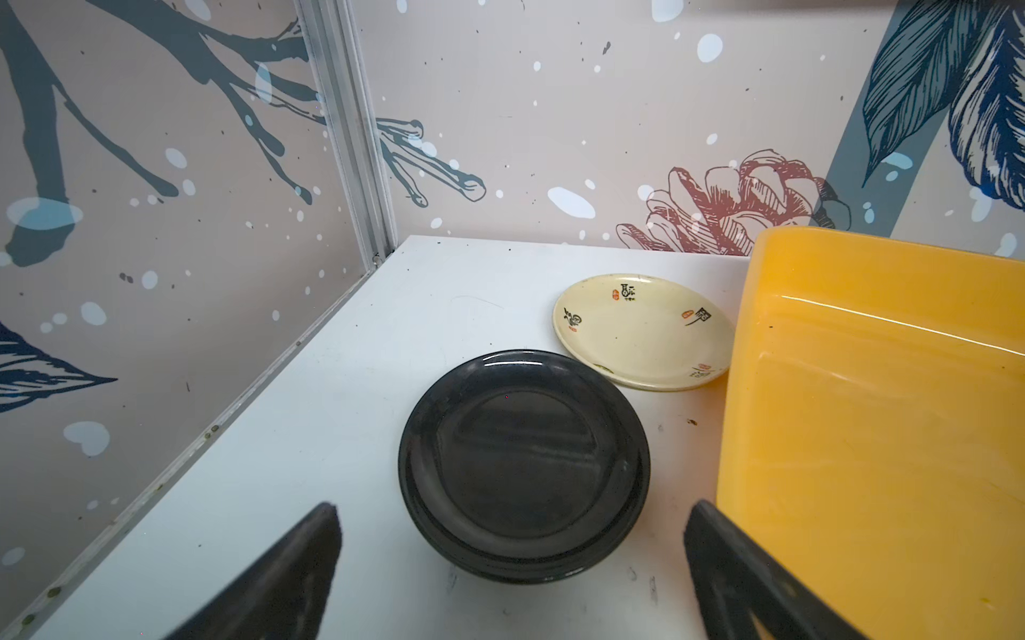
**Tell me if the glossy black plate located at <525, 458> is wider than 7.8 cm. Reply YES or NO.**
YES

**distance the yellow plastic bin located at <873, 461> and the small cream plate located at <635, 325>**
17.1 cm

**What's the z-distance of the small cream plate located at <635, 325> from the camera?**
33.1 cm

